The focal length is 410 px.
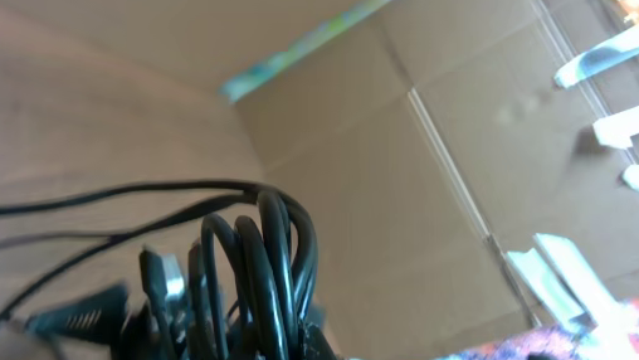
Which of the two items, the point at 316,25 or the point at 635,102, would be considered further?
the point at 316,25

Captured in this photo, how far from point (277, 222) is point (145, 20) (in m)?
0.749

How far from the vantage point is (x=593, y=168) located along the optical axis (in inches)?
35.10

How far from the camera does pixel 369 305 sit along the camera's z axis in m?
1.019

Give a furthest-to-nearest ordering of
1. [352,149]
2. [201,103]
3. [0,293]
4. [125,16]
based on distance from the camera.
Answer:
[352,149]
[201,103]
[125,16]
[0,293]

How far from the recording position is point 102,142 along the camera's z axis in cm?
59.6

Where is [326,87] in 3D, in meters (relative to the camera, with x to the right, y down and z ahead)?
(0.015, -0.234, 1.058)

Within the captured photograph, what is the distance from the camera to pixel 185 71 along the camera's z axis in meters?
0.922

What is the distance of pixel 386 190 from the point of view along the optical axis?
101.0cm

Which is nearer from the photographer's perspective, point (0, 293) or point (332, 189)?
point (0, 293)

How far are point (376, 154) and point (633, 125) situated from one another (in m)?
0.516

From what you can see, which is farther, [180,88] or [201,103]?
[201,103]

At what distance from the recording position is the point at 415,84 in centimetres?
99.5

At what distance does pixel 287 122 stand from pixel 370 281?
0.460 m

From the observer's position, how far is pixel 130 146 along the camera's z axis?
650 mm

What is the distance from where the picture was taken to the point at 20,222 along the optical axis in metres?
0.423

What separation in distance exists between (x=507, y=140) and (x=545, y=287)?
0.332 meters

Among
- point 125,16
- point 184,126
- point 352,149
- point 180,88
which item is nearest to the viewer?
point 125,16

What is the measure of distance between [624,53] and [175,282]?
3.222ft

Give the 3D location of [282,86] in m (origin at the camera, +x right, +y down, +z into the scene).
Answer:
(-0.101, -0.248, 1.094)

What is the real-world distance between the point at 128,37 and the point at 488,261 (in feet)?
2.888

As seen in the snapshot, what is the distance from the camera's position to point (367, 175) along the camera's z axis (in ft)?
3.360

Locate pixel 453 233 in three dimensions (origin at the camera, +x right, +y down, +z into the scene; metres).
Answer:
(0.308, 0.125, 0.967)
